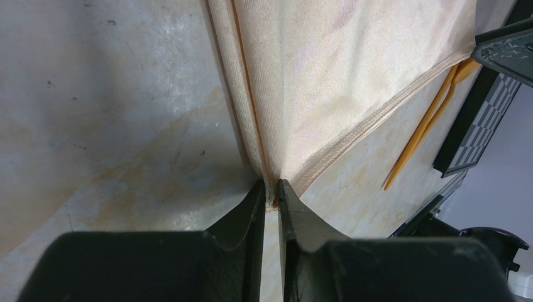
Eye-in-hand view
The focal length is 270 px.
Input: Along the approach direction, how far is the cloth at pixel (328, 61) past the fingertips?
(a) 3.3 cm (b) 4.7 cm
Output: b
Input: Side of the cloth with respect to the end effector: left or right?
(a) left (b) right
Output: b
